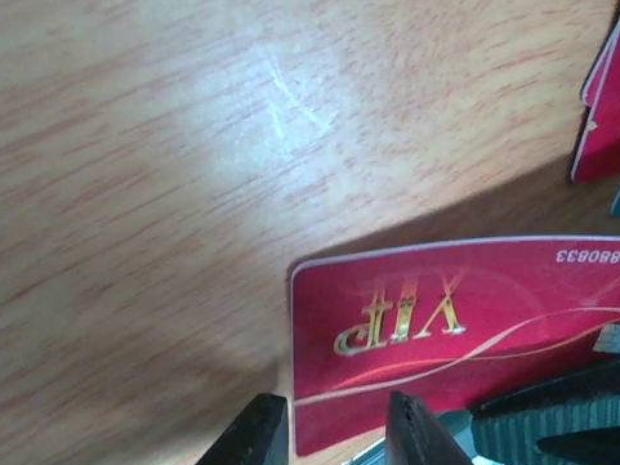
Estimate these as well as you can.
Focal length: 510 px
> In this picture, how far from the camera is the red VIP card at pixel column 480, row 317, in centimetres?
10.4 cm.
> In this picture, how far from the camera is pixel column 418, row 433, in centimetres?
7.4 cm.
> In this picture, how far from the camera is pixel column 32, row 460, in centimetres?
8.1 cm.
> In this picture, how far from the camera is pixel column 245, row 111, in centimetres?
6.9 cm.
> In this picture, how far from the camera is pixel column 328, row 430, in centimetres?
11.0 cm.
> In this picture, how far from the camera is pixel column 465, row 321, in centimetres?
10.4 cm.
